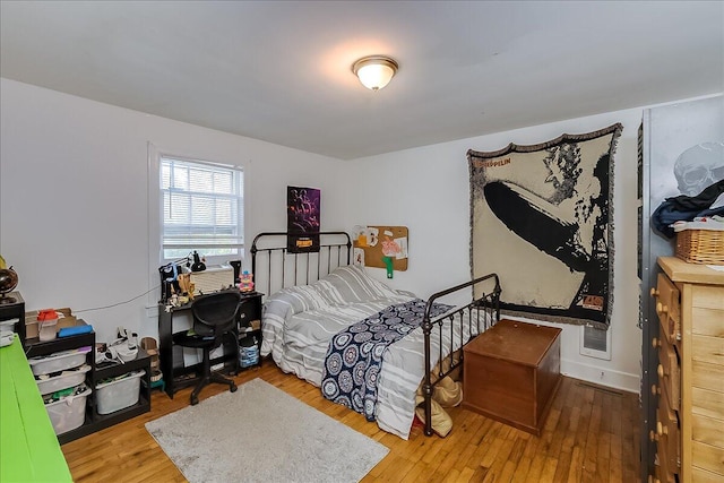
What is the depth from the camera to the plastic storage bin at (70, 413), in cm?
210.7
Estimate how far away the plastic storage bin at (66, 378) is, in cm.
208.8
